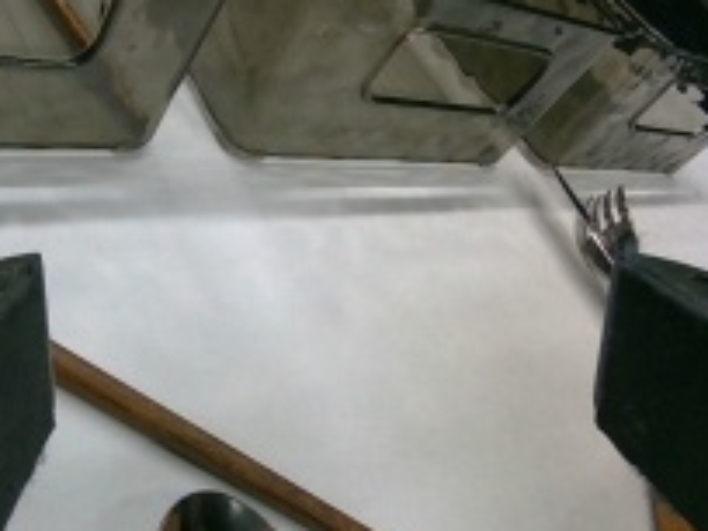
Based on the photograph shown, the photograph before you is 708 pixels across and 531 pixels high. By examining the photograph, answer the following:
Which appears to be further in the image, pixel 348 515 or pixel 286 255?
pixel 286 255

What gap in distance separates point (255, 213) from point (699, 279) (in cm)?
16.0

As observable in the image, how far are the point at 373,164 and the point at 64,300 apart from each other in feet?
0.486

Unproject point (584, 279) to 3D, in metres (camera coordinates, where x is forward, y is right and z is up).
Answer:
(0.327, 0.095, -0.006)

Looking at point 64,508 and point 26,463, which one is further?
point 64,508

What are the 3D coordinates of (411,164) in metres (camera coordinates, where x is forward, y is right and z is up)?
(0.309, 0.022, 0.041)

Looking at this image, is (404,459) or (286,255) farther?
(286,255)

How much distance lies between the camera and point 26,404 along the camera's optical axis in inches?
3.39

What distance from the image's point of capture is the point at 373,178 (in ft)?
0.940

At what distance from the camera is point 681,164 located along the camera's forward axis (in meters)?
0.461

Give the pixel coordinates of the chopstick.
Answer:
[262,487]

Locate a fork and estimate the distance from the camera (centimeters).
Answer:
(602, 230), 33.5 centimeters

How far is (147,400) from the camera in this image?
0.168m

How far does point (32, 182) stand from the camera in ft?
0.630

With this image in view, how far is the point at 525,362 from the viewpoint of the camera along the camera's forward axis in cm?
26.4

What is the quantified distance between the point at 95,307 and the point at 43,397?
0.293 feet

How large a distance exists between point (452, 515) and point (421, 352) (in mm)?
52

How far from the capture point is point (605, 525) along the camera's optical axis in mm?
232

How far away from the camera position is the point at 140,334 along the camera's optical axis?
0.181m
